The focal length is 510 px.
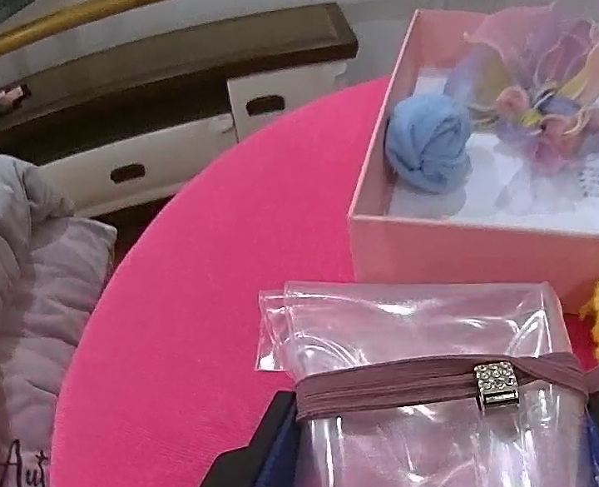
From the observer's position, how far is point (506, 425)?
9.4 cm

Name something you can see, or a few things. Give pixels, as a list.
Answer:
- pale blue roll [428,147]
- clear plastic pouch [430,443]
- mauve elastic band [438,385]

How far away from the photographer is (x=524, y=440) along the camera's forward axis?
92mm

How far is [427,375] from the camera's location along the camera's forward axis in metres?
0.101

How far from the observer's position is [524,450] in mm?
91

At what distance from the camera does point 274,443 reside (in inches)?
3.63

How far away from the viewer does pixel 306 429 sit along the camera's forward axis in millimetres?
102
